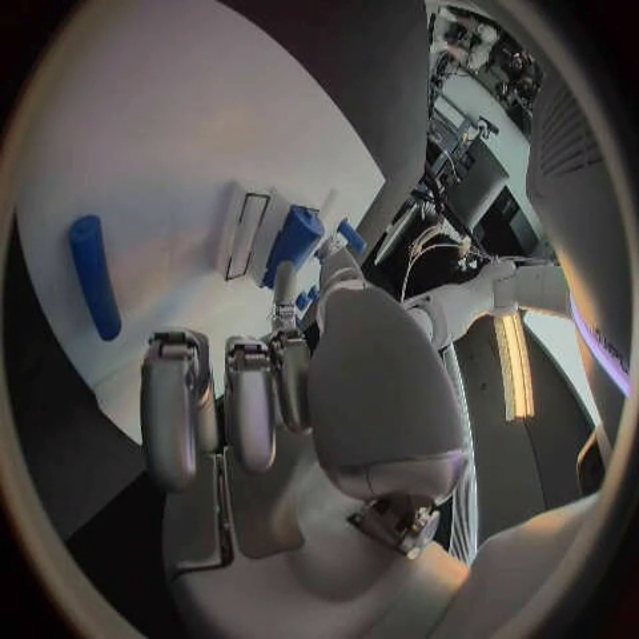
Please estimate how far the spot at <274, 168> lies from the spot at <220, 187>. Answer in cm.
3.9 centimetres
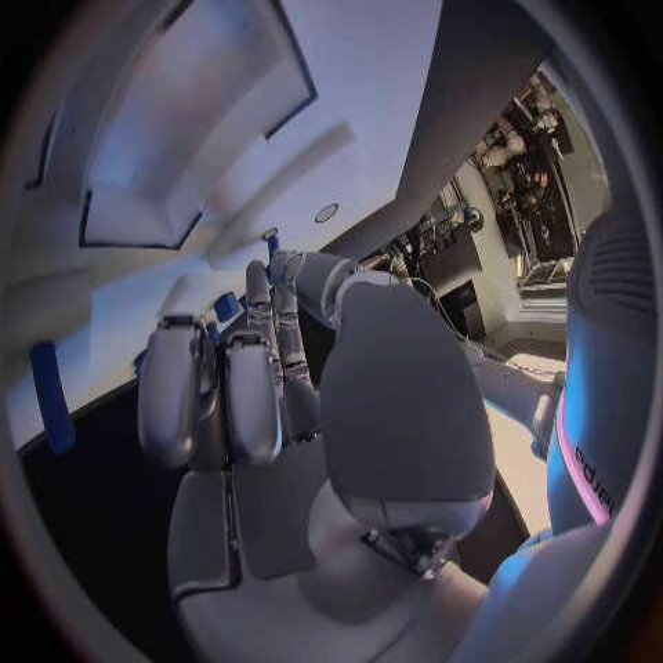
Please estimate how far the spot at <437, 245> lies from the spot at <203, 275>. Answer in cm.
158.3 centimetres
